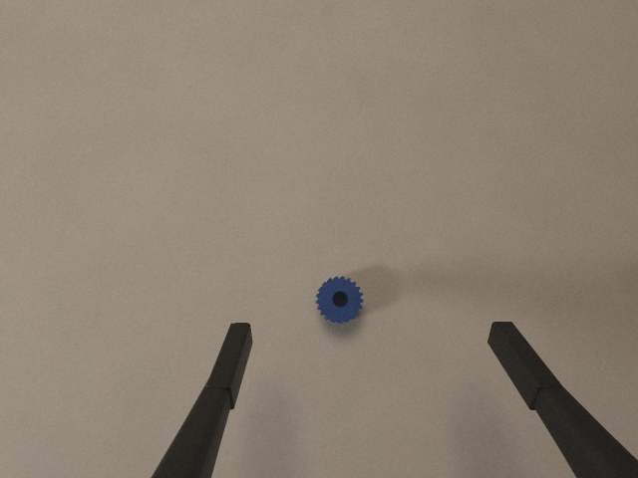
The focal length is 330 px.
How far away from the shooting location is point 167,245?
21.5 centimetres

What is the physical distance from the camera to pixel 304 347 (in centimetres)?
20.7

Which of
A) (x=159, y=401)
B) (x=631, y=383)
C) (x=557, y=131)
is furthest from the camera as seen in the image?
(x=557, y=131)

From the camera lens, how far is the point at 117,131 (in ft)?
0.756

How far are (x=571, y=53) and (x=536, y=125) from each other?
8.0 cm

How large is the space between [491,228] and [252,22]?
239mm

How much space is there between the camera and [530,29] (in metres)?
0.274

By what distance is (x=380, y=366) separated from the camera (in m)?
0.207

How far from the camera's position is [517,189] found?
24.1cm

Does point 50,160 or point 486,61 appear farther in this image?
point 486,61

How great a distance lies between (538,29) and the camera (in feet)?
0.902

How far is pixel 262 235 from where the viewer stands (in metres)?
0.221

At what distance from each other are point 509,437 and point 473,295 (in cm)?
8.7

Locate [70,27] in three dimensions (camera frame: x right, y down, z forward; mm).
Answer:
(-186, -159, 247)

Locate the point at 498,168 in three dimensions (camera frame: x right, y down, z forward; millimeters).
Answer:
(133, -52, 243)

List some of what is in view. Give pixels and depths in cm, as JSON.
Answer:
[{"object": "gear", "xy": [350, 300], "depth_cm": 19.8}]

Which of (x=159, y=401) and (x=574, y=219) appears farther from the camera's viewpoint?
(x=574, y=219)

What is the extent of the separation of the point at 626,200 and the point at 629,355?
111 mm
